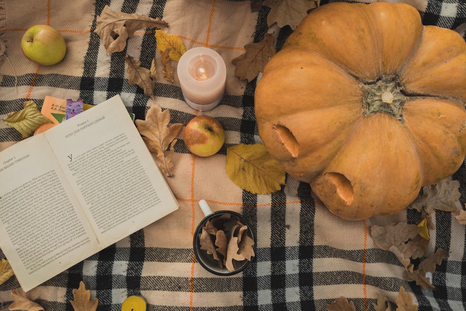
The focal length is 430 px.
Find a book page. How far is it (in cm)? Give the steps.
Pixel: (111, 171)
Opposite edges: (81, 114), (140, 228)
Apparent size = √((140 - 81)² + (228 - 114)²) = 128 px
Actual size ≈ 19.2 cm
Depth = focal length · actual size / apparent size = 430 · 19.2 / 128 = 64.5 cm
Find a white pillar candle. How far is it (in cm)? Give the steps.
Pixel: (202, 78)
Opposite edges: (199, 47), (205, 110)
Apparent size = √((205 - 199)² + (110 - 47)²) = 63 px
Actual size ≈ 9.1 cm
Depth = focal length · actual size / apparent size = 430 · 9.1 / 63 = 62.1 cm
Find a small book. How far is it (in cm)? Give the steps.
Pixel: (58, 113)
Opposite edges: (40, 113), (133, 114)
Apparent size = √((133 - 40)² + (114 - 113)²) = 93 px
Actual size ≈ 14.1 cm
Depth = focal length · actual size / apparent size = 430 · 14.1 / 93 = 65.2 cm
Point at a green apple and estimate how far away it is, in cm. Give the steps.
Pixel: (43, 44)
Opposite edges: (23, 35), (64, 54)
Apparent size = √((64 - 23)² + (54 - 35)²) = 45 px
Actual size ≈ 6.7 cm
Depth = focal length · actual size / apparent size = 430 · 6.7 / 45 = 64.0 cm
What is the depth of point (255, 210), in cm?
64.8
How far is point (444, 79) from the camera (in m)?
0.528
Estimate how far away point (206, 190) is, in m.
0.650
